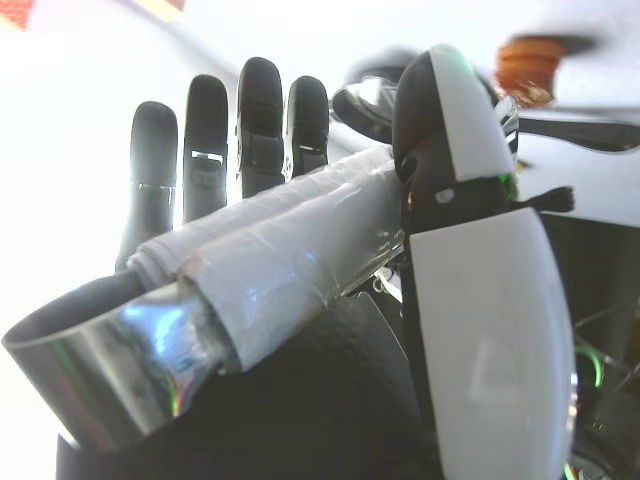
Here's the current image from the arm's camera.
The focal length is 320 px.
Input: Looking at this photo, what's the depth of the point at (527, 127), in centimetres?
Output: 27.8cm
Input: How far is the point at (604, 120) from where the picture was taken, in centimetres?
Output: 24.0cm
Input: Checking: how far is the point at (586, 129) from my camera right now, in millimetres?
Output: 246mm
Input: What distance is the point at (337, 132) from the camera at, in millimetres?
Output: 521mm
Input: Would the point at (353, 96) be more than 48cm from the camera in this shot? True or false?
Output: False
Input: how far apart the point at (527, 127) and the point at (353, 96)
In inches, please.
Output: 7.0in
